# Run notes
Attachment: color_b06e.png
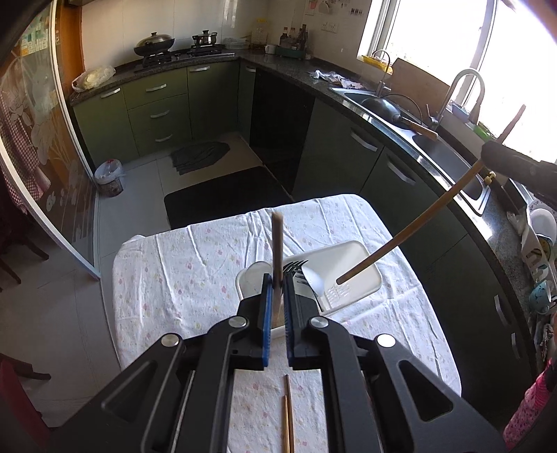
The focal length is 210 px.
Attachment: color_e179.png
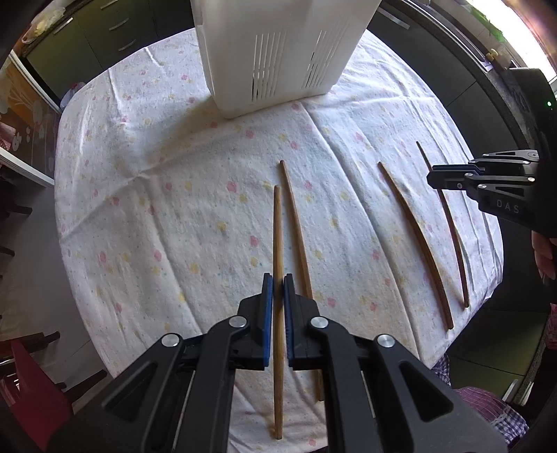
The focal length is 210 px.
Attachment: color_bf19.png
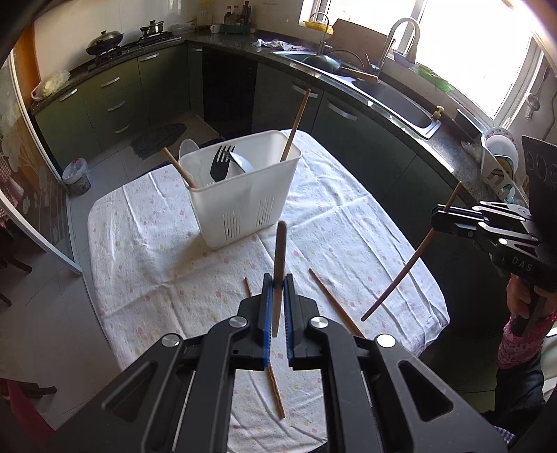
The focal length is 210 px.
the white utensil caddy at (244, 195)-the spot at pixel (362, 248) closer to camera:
the white utensil caddy at (244, 195)
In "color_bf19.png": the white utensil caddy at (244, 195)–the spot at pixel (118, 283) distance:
26 centimeters
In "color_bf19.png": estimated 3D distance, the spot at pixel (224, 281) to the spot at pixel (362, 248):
26 centimeters
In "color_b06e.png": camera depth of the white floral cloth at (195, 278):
34 centimeters
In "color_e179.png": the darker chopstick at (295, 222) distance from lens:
18 centimeters
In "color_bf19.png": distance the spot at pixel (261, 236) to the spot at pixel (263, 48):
109 centimeters
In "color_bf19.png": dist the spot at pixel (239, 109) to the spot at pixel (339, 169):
94 centimeters
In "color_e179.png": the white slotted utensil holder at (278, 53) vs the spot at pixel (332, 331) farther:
the white slotted utensil holder at (278, 53)
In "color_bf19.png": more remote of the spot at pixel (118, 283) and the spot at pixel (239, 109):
the spot at pixel (239, 109)
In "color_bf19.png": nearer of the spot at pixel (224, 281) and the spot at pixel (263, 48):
the spot at pixel (224, 281)
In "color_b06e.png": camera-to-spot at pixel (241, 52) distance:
129 centimeters
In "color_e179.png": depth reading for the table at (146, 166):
17 centimeters
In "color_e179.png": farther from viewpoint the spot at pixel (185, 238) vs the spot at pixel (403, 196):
the spot at pixel (403, 196)
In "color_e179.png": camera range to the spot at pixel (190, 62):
20 centimeters
